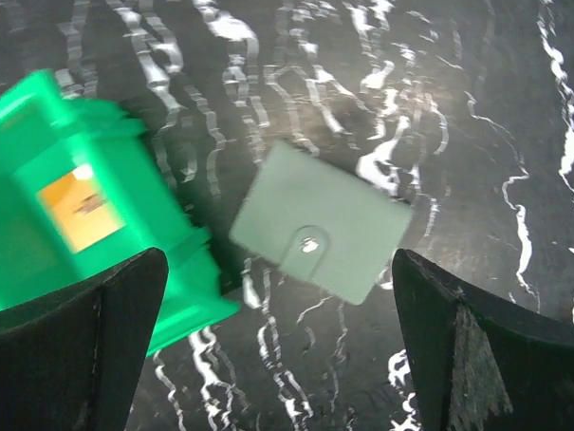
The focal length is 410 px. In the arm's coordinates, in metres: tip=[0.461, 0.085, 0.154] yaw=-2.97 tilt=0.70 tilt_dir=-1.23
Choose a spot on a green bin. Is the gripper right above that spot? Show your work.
Green bin: pixel (38, 196)
Where the gripper would land: (310, 199)
Gap right in the picture: about -0.209 m
Gap up in the picture: about -0.002 m
Picture right, in the arm's axes = (cos(yaw), sin(yaw)) = (cos(-2.97), sin(-2.97)) = (-0.985, -0.171)
Picture up, in the arm's axes = (-sin(yaw), cos(yaw)) = (0.171, -0.985)
Move = gap right * picture right + gap up * picture up = -0.209 * (-0.985, -0.171) + (-0.002) * (0.171, -0.985) = (0.206, 0.038) m
New position = tip + move = (0.461, 0.085) + (0.206, 0.038) = (0.667, 0.123) m
Distance to move = sqrt(0.206^2 + 0.038^2) = 0.209 m
Lined up (within 0.02 m)? 0.209 >= 0.02, so no
